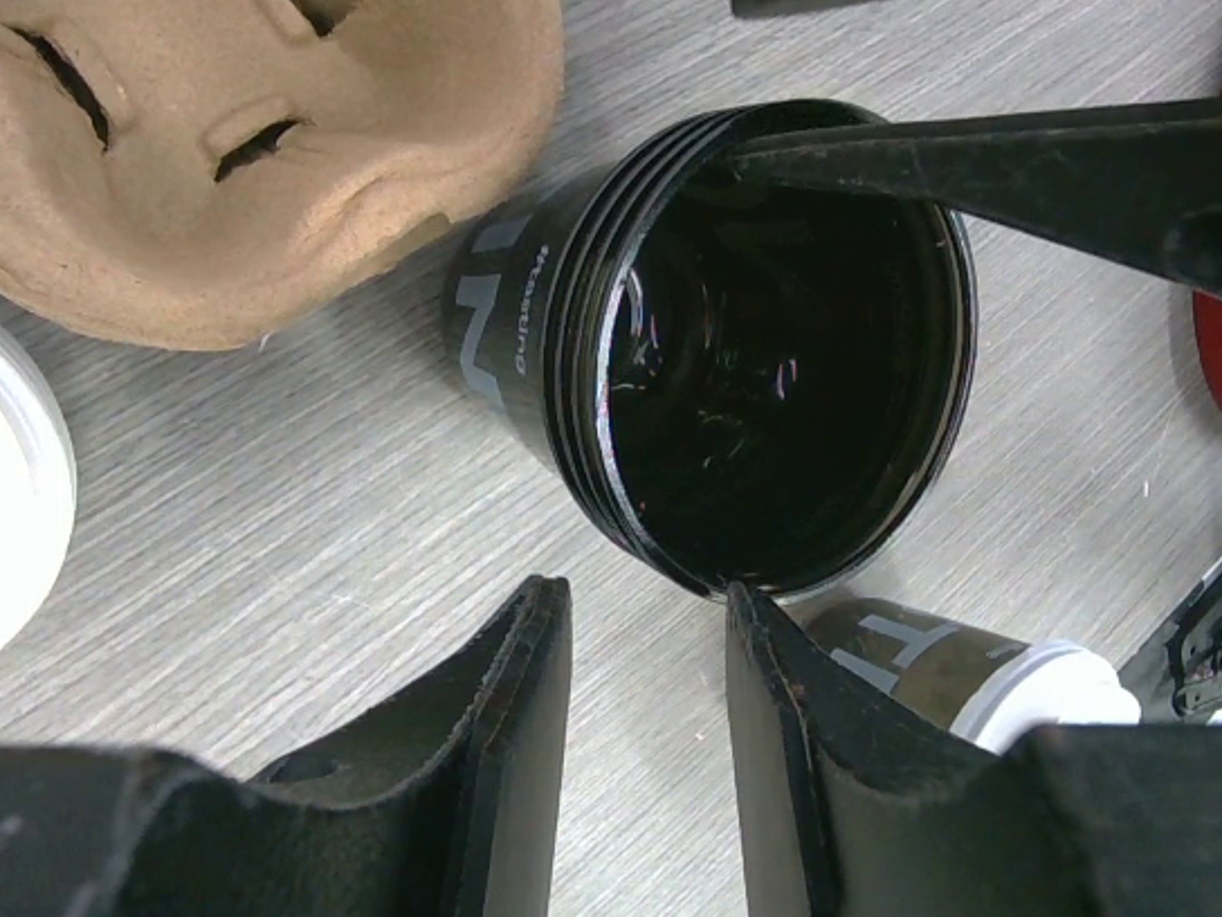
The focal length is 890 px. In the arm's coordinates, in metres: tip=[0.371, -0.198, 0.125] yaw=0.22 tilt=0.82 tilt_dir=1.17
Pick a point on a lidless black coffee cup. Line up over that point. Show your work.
Lidless black coffee cup: pixel (735, 358)
Where the gripper would land: (431, 470)
Error right in the picture ≈ 0.055 m
Error up in the picture ≈ 0.033 m
Picture right, in the arm's axes = (cos(yaw), sin(yaw)) = (cos(0.22), sin(0.22)) = (0.976, 0.218)
Picture up, in the arm's axes = (-sin(yaw), cos(yaw)) = (-0.218, 0.976)
Move = error right · picture right + error up · picture up = 0.055 · (0.976, 0.218) + 0.033 · (-0.218, 0.976) = (0.046, 0.044) m
Goal = tip + move = (0.371, -0.198) + (0.046, 0.044) = (0.417, -0.154) m
Length of the move = √(0.046² + 0.044²) = 0.064 m
Already lined up (within 0.02 m)? 0.064 ≥ 0.02, so no
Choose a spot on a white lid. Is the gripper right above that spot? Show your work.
White lid: pixel (1059, 682)
Where the gripper would land: (431, 470)
Error right in the picture ≈ 0.154 m
Error up in the picture ≈ -0.064 m
Picture right, in the arm's axes = (cos(yaw), sin(yaw)) = (cos(0.22), sin(0.22)) = (0.976, 0.218)
Picture up, in the arm's axes = (-sin(yaw), cos(yaw)) = (-0.218, 0.976)
Move = error right · picture right + error up · picture up = 0.154 · (0.976, 0.218) + (-0.064) · (-0.218, 0.976) = (0.164, -0.029) m
Goal = tip + move = (0.371, -0.198) + (0.164, -0.029) = (0.535, -0.227) m
Length of the move = √(0.164² + (-0.029)²) = 0.167 m
Lined up (within 0.02 m)? 0.167 ≥ 0.02, so no
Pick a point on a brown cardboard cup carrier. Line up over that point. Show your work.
Brown cardboard cup carrier: pixel (201, 133)
Where the gripper would land: (431, 470)
Error right in the picture ≈ -0.052 m
Error up in the picture ≈ 0.078 m
Picture right, in the arm's axes = (cos(yaw), sin(yaw)) = (cos(0.22), sin(0.22)) = (0.976, 0.218)
Picture up, in the arm's axes = (-sin(yaw), cos(yaw)) = (-0.218, 0.976)
Move = error right · picture right + error up · picture up = -0.052 · (0.976, 0.218) + 0.078 · (-0.218, 0.976) = (-0.068, 0.065) m
Goal = tip + move = (0.371, -0.198) + (-0.068, 0.065) = (0.303, -0.133) m
Length of the move = √((-0.068)² + 0.065²) = 0.094 m
Already lined up (within 0.02 m)? 0.094 ≥ 0.02, so no
